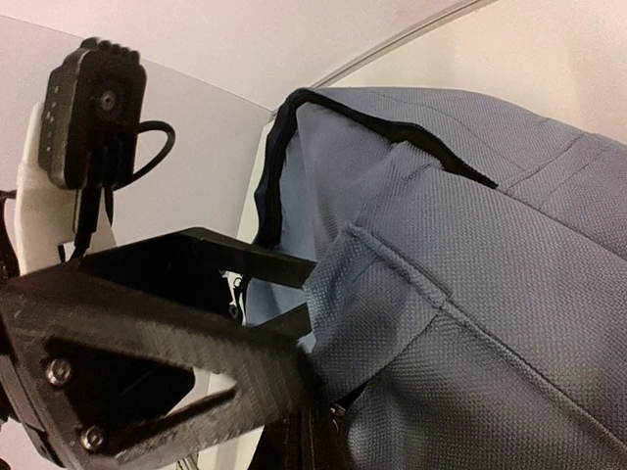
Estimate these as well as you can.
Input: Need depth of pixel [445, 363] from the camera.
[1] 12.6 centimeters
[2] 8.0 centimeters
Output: [2]
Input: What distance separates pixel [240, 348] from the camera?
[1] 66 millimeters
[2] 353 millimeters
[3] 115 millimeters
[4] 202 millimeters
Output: [1]
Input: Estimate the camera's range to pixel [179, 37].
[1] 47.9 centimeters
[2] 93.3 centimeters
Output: [1]
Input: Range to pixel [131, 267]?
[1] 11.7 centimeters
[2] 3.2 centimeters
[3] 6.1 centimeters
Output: [1]
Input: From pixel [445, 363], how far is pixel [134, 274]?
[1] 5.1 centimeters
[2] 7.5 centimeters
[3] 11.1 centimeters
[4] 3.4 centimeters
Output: [3]
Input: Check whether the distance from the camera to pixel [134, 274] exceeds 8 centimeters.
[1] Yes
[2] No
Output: [1]
